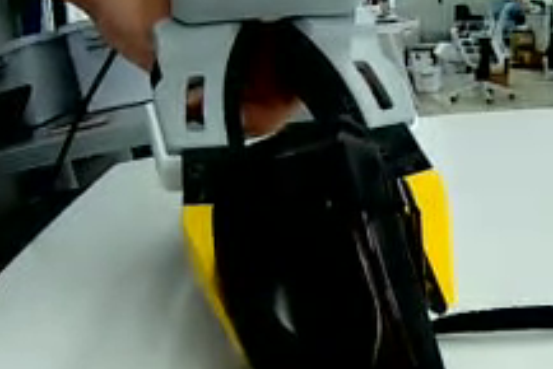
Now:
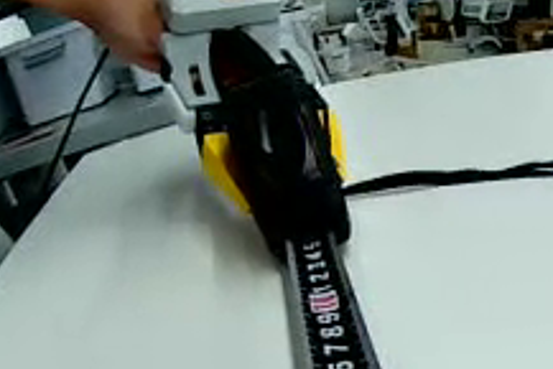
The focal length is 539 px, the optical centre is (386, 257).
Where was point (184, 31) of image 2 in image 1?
[193, 20]
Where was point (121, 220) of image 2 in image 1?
[109, 290]
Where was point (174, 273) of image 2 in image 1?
out of view
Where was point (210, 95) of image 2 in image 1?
moved
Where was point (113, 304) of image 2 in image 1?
out of view
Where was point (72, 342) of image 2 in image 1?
out of view
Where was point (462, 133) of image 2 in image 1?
out of view
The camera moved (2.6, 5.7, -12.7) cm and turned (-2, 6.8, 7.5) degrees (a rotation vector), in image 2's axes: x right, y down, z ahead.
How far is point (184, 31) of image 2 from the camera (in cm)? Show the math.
Match in image 1: (193, 20)
Lens distortion: too large to triangulate
Depth by eye: about 28.1 cm
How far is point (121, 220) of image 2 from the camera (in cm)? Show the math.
Match in image 1: (109, 290)
Lens distortion: too large to triangulate
Depth by eye: about 36.3 cm
